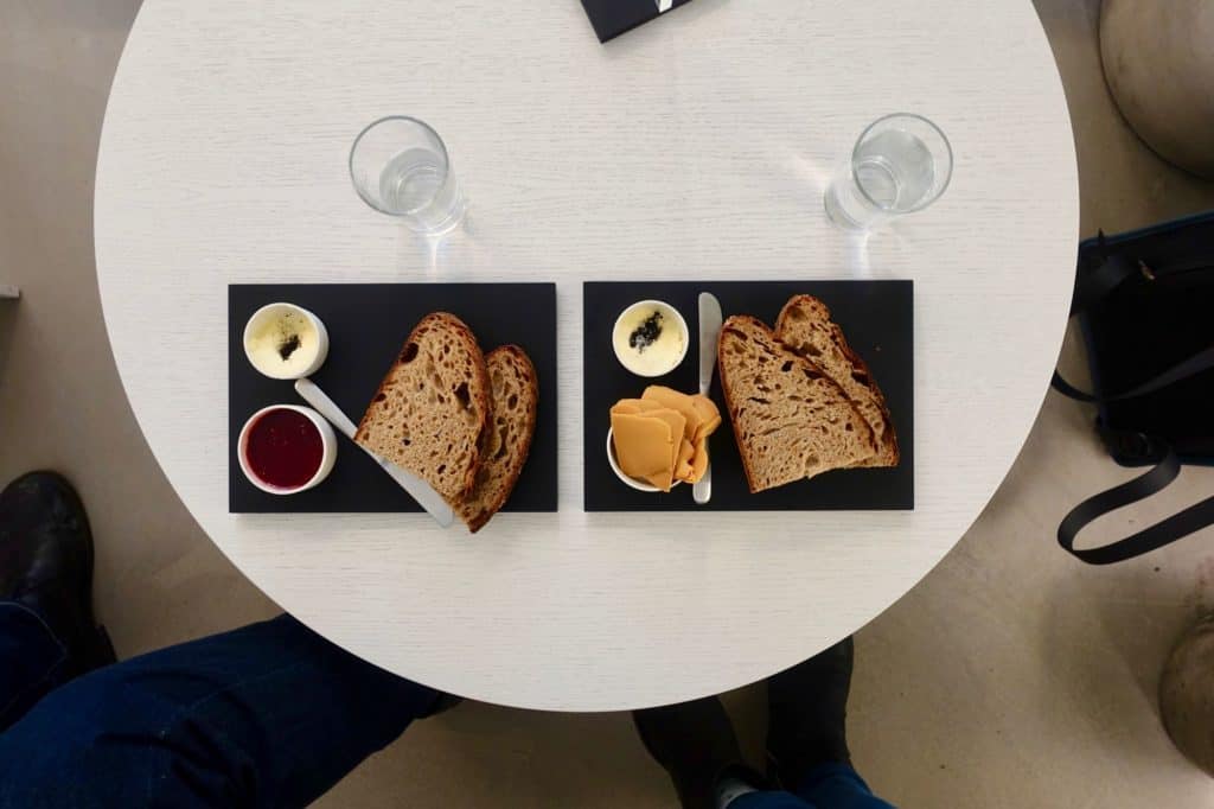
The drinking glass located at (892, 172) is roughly 8 centimetres across.
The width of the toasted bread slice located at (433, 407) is 10 centimetres.
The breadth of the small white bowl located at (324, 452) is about 8 centimetres.
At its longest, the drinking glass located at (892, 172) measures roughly 12 centimetres.
